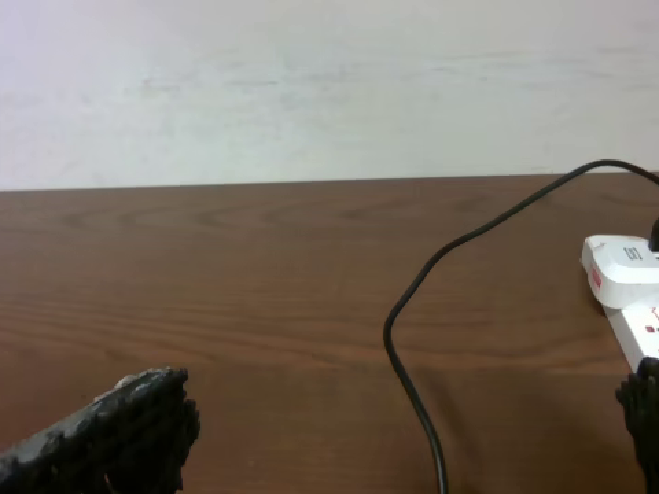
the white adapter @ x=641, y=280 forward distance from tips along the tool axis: 19.7 centimeters.
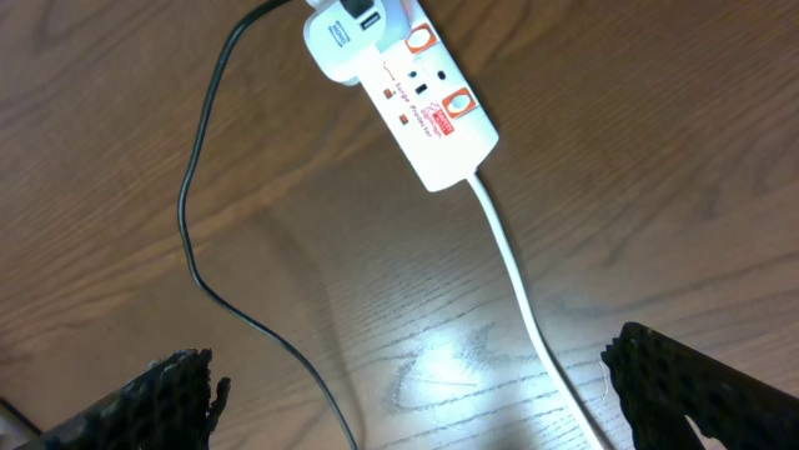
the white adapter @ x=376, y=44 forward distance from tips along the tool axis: 21.4 centimeters.
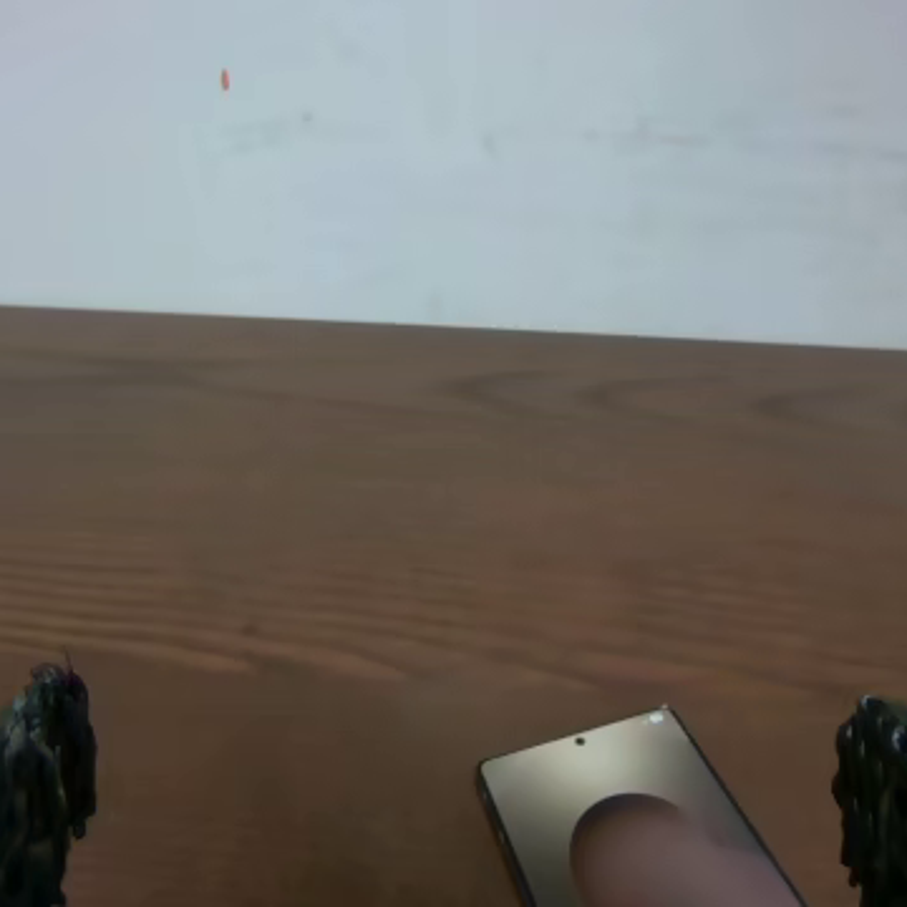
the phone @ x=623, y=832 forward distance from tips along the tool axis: 10.7 centimeters.
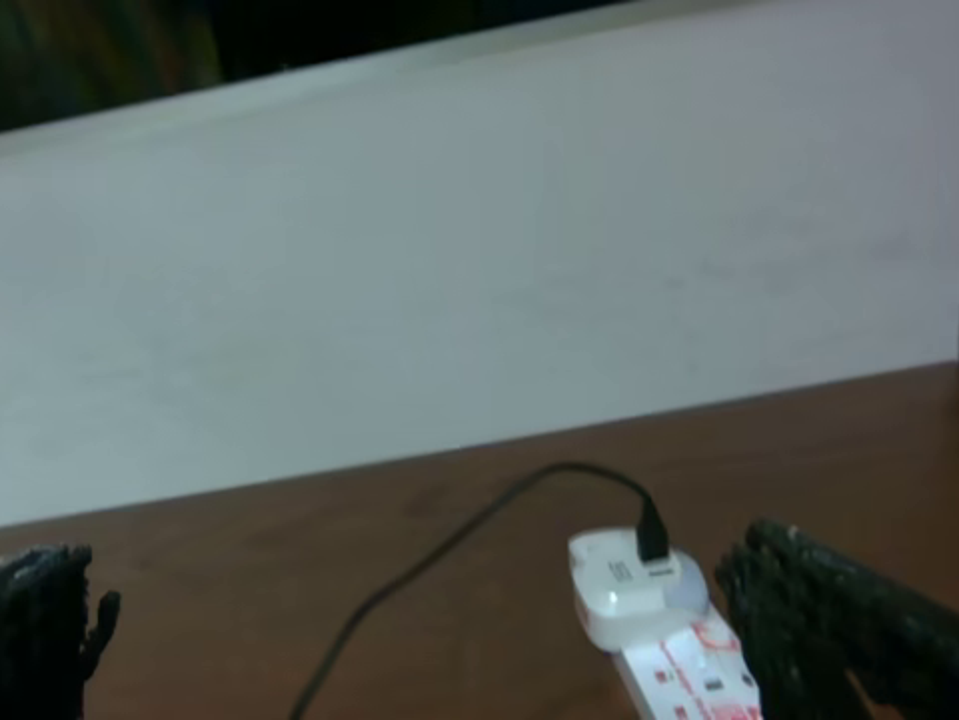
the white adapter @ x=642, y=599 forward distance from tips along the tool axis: 19.0 centimeters.
